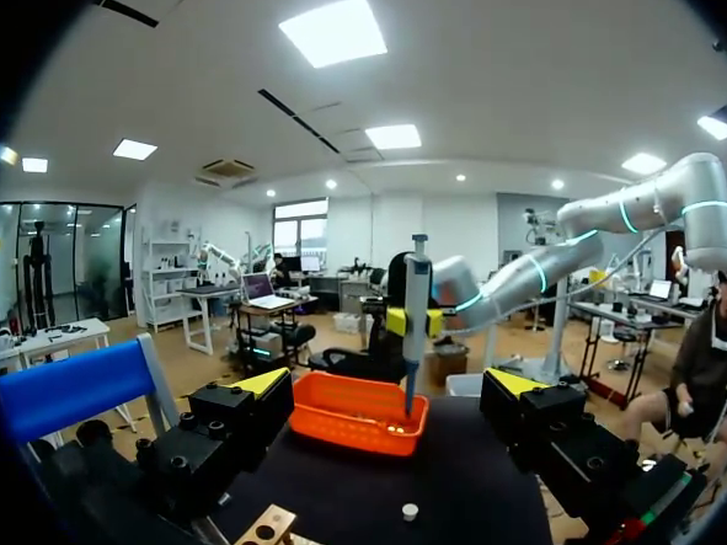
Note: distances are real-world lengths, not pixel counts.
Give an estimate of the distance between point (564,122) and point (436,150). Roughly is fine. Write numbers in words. one hundred eighty-four centimetres
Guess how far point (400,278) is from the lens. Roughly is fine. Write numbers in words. thirty-nine centimetres
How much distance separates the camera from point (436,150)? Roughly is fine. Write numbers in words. three hundred twenty-nine centimetres
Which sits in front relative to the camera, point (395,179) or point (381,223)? point (395,179)
